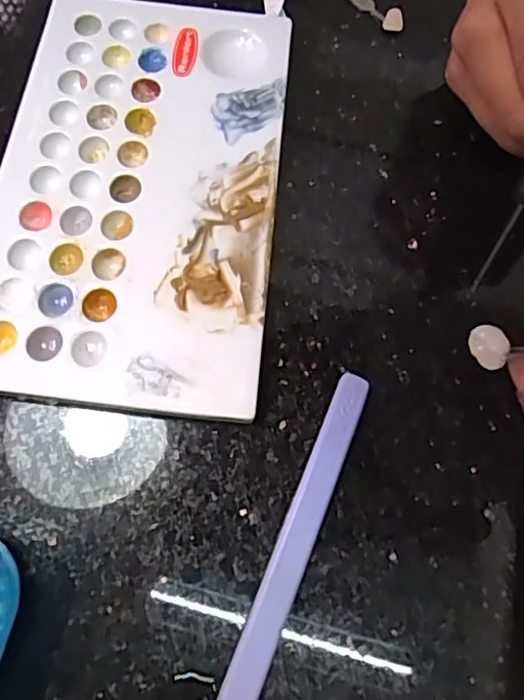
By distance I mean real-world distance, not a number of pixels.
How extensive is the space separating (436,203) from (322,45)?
8.3 cm

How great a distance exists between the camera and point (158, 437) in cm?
18.0

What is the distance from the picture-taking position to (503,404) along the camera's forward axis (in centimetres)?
18.9

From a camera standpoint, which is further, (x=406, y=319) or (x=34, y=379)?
(x=406, y=319)

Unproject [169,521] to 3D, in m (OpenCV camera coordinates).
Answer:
(-0.026, 0.047, 0.175)

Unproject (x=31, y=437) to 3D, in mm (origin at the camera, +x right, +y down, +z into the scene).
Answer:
(-69, 24, 178)

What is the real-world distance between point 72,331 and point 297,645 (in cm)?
10.6

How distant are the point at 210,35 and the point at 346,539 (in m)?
0.180

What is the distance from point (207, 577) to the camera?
0.565 feet

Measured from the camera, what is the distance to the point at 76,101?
0.640ft

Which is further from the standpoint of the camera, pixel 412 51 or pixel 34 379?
pixel 412 51

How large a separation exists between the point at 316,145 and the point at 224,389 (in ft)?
0.327

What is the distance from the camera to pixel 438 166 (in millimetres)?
208

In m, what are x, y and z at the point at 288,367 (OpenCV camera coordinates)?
(0.008, 0.004, 0.188)

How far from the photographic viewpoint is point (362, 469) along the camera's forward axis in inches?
7.14

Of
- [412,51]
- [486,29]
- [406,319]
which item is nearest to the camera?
[486,29]

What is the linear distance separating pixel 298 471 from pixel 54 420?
0.245 feet

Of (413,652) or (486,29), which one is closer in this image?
(486,29)

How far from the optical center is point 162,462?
17.9 cm

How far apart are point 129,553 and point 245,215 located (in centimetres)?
10.6

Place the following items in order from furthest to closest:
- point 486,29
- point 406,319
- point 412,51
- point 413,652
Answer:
1. point 412,51
2. point 406,319
3. point 413,652
4. point 486,29

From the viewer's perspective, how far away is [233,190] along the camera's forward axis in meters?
0.189

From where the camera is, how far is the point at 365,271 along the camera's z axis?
7.73 inches
